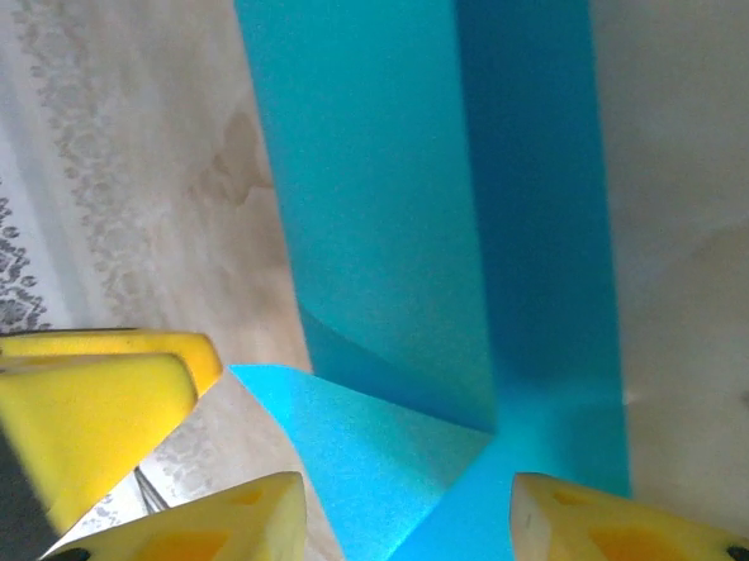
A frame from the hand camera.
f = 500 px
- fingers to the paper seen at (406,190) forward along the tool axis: 4.0 centimeters
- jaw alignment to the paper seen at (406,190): left: 0.0 centimeters, then up: 4.9 centimeters
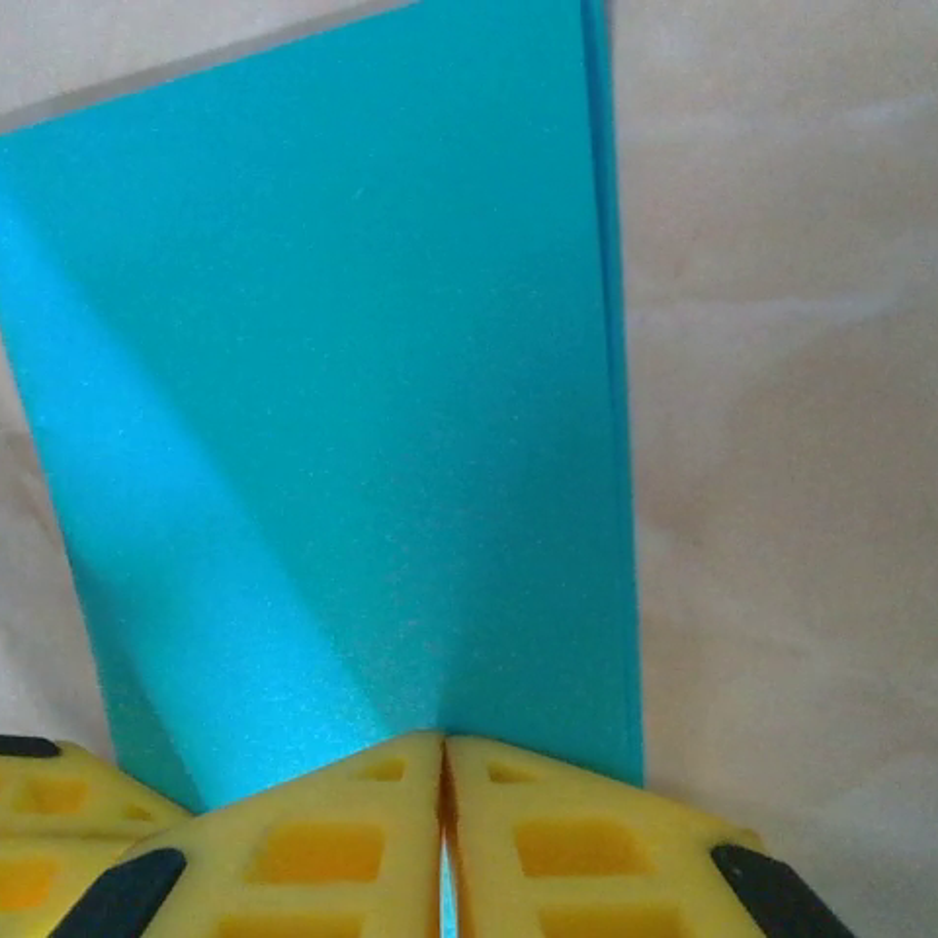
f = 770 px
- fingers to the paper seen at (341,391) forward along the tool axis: 1.1 centimeters
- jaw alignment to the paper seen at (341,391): left: 1.3 centimeters, then up: 4.4 centimeters
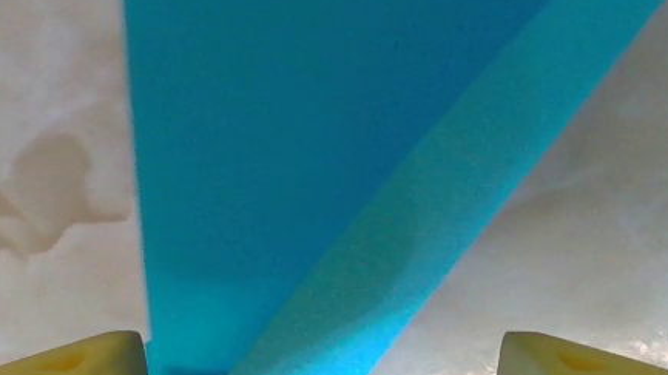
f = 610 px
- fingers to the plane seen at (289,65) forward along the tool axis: 4.4 centimeters
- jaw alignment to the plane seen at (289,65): left: 0.6 centimeters, then up: 3.3 centimeters
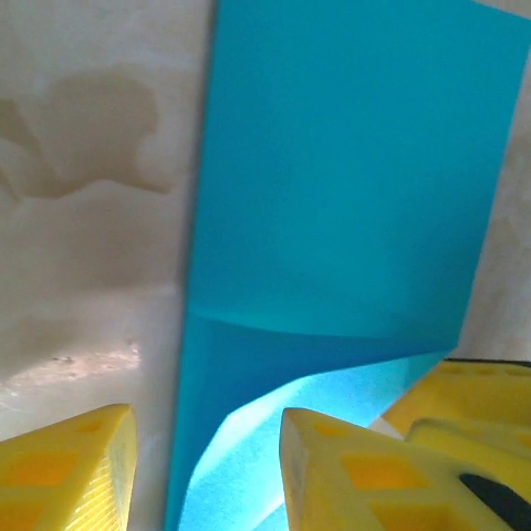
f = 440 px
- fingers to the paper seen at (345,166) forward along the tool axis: 6.3 centimeters
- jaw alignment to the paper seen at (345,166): right: 4.1 centimeters, then up: 4.2 centimeters
